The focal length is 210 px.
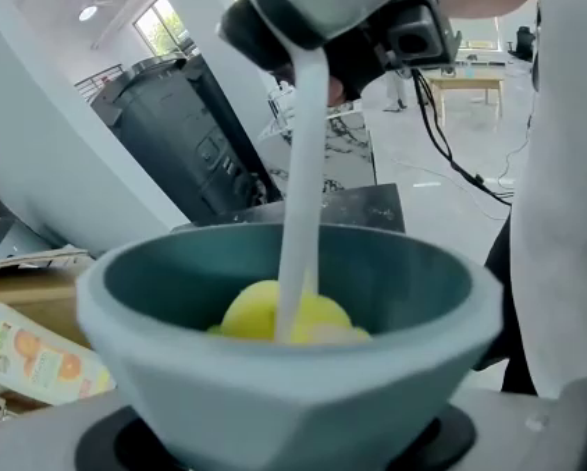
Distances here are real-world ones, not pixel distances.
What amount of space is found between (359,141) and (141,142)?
0.882 m

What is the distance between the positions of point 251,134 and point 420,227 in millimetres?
1210

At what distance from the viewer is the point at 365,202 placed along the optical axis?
11.62 inches

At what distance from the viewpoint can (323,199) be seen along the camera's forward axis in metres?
0.333

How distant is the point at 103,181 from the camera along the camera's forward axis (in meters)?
0.560

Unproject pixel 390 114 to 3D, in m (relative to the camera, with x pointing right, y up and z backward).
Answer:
(1.293, 1.636, -2.607)

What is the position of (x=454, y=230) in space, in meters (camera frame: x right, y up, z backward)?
(0.988, 0.061, -1.154)

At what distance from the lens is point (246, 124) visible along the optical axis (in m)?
1.242

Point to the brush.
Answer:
(271, 314)

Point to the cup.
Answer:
(283, 400)

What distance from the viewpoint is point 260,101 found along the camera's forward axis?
1.122 metres

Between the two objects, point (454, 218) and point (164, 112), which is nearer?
point (164, 112)

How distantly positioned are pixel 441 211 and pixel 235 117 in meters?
1.460

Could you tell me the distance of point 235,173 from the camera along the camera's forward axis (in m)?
1.185

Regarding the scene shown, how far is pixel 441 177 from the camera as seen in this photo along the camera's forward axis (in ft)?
4.942

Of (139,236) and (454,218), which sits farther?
(454,218)

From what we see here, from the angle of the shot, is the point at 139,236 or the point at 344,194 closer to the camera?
the point at 344,194

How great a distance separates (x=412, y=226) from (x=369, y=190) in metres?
1.167

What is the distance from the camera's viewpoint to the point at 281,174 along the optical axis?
101.3 cm
